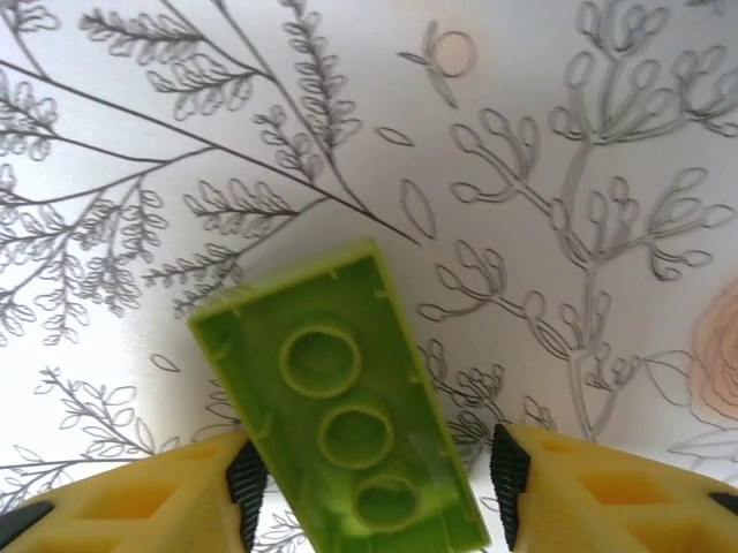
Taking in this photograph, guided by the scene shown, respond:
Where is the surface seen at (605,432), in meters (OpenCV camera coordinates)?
(0.051, 0.034, 0.097)

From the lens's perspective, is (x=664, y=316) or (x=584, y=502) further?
(x=664, y=316)

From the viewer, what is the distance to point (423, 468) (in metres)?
0.092

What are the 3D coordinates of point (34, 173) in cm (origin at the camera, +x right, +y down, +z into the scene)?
(-5.6, -1.7, 7.4)

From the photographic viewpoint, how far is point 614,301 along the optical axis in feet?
0.286

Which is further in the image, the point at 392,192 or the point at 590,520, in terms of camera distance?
the point at 392,192

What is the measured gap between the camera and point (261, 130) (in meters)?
0.074

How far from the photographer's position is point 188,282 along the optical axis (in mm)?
81

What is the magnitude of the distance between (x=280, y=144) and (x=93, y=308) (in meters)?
0.046

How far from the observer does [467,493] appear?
89 mm

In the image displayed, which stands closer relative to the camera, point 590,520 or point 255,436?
point 590,520

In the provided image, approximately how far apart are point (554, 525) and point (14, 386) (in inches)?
3.87

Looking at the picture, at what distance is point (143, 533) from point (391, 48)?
3.04 inches

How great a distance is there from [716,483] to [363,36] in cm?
8.6

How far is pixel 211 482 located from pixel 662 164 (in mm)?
93

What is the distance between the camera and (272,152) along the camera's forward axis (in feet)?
0.247

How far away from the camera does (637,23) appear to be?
73 millimetres

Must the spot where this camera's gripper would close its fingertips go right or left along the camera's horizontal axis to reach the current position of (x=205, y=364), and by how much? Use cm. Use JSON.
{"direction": "left", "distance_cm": 3.3}

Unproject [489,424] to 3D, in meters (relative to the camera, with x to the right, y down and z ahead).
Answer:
(0.025, 0.031, 0.094)

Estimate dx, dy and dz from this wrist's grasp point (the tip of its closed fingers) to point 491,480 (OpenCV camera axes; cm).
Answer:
(2.5, 0.9, 0.4)

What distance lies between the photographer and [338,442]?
8.8 centimetres

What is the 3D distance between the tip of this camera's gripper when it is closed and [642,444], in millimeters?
59

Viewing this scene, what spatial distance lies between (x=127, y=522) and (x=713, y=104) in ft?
0.366

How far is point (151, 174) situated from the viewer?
0.075 metres
